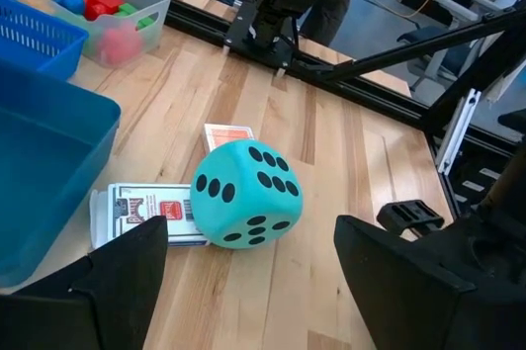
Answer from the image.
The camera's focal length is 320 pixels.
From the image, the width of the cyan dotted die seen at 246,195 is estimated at 0.102 m.
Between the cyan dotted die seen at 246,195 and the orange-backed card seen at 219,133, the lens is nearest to the cyan dotted die.
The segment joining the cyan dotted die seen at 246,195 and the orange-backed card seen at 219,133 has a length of 0.162 m.
